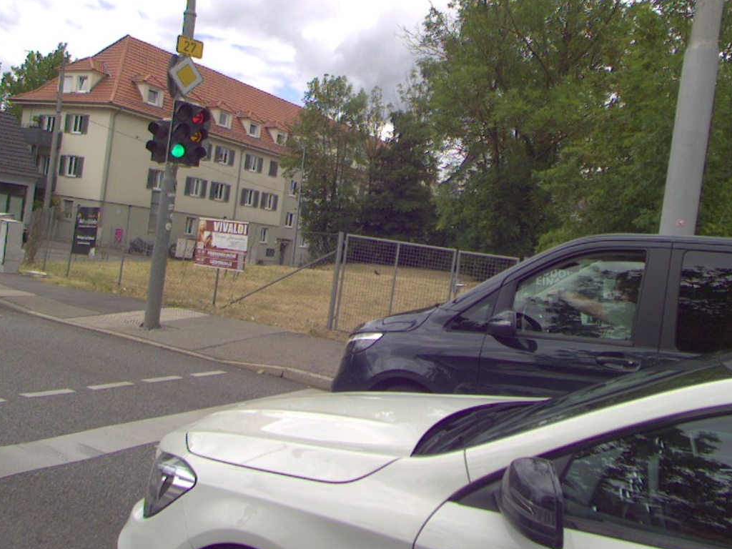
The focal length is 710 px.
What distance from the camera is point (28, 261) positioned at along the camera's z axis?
1868cm

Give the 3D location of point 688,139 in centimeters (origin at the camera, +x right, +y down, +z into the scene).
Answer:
(387, -157, 851)

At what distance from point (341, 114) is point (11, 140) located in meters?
20.4

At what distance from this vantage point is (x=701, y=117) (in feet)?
27.9

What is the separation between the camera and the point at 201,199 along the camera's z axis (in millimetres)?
55350

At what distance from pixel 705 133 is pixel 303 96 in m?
35.4

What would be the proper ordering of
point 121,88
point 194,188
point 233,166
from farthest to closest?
1. point 233,166
2. point 194,188
3. point 121,88

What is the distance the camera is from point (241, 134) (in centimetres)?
5906

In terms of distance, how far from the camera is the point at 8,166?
41003mm

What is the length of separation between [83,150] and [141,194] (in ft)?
15.8

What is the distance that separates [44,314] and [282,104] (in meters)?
61.2

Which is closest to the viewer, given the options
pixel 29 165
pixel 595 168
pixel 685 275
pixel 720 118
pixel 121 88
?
pixel 685 275

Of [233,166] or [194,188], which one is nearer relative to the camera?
[194,188]

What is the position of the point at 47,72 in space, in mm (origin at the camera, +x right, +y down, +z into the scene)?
(-27588, -16831, 59990)

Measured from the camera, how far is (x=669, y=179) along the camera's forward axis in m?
9.32

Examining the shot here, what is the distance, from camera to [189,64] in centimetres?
1012

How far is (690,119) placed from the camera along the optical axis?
27.9 feet

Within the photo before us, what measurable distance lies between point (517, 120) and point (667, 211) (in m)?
11.7

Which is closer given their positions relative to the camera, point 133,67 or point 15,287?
point 15,287

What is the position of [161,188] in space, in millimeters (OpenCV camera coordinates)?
(-15140, -6139, 51697)

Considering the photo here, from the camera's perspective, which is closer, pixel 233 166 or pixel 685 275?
pixel 685 275

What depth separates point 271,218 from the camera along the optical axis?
2507 inches

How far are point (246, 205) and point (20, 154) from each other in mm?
20813
